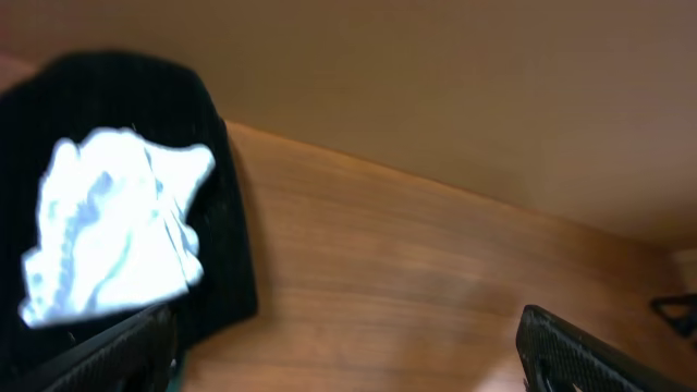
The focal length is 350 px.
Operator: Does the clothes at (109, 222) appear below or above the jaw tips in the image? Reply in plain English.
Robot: The clothes at (109, 222) appears above the jaw tips in the image.
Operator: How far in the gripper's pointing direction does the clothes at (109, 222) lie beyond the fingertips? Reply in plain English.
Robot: To be level with the clothes, the gripper must still advance 16.5 centimetres.
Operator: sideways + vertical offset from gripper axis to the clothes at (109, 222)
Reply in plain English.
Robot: Aligning the claw with the clothes at (109, 222) in the gripper frame takes 18.6 centimetres left and 6.6 centimetres down.
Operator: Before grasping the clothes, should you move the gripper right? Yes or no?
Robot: No
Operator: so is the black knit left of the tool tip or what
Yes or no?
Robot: Yes
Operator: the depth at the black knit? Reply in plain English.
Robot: The black knit has a depth from the camera of 32.6 centimetres.
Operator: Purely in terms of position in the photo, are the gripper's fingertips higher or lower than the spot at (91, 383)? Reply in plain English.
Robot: The gripper's fingertips are higher in the photo.
